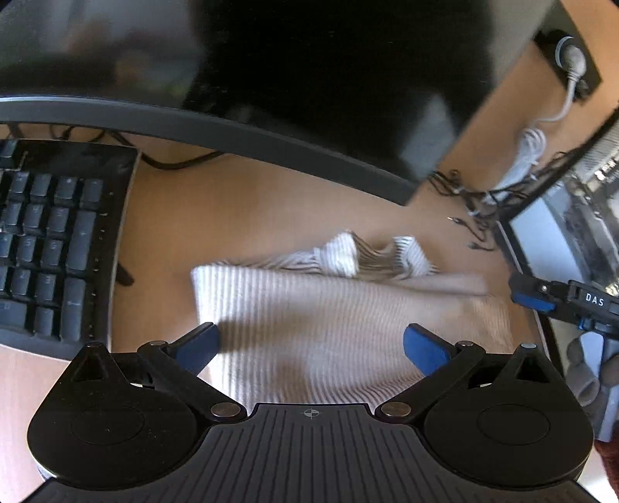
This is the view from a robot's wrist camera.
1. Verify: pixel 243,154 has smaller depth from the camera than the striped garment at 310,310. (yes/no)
yes
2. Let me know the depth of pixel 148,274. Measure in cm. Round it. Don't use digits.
eighteen centimetres
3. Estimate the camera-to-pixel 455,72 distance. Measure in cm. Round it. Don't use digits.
eleven centimetres
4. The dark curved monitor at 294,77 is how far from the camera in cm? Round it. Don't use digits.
eleven centimetres
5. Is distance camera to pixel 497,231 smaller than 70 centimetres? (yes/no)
yes
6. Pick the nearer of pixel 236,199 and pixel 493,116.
pixel 236,199
